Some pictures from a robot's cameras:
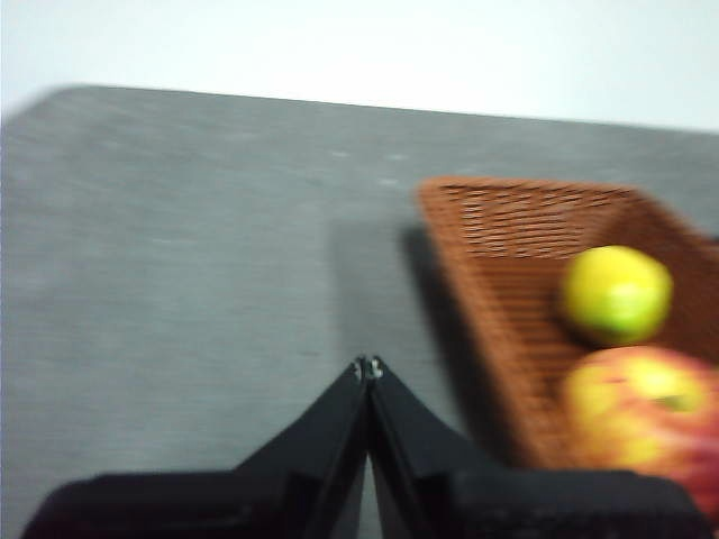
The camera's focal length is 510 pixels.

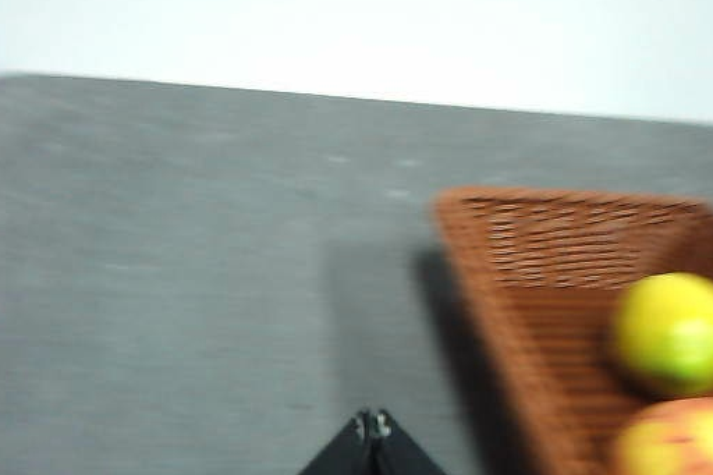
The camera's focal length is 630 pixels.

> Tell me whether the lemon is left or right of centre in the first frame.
right
